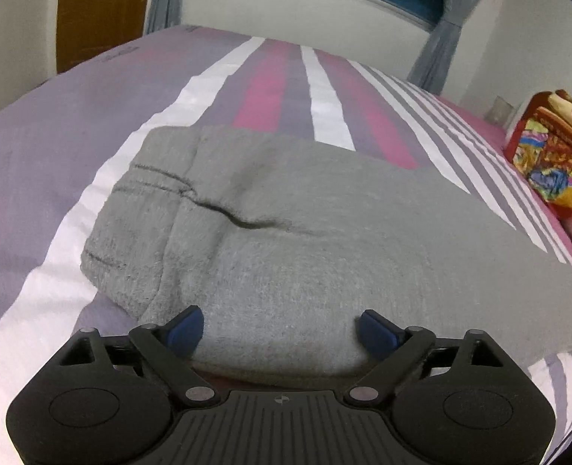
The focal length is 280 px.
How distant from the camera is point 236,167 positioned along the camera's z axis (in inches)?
8.38

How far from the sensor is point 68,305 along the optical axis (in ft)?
0.408

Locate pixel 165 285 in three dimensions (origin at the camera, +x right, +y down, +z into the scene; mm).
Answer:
(-63, 27, 133)

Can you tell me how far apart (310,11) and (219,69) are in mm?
1522

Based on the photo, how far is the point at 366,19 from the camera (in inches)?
56.90

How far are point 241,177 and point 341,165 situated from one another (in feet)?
0.352

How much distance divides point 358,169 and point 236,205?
0.141 m

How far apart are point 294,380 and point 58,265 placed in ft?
0.540

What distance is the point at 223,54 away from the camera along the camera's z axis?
1.938ft

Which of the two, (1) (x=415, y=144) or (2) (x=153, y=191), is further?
(1) (x=415, y=144)

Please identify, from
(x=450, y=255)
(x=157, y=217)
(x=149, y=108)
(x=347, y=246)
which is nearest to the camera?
(x=157, y=217)

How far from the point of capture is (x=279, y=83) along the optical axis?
47.5 cm

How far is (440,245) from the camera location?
0.227 m

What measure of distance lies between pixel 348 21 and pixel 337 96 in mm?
1548

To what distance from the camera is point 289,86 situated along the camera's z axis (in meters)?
0.473

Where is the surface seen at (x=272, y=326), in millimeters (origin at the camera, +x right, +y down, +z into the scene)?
(-7, 48, 137)

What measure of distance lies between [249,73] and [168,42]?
15.11 inches

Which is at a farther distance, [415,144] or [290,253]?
[415,144]

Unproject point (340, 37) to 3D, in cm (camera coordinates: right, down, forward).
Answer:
(37.6, -134.5, 155.1)

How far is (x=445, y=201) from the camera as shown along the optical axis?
11.08 inches

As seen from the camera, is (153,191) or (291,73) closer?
(153,191)

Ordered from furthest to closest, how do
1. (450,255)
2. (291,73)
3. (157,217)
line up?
(291,73) > (450,255) > (157,217)

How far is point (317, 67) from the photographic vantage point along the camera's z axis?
681 millimetres
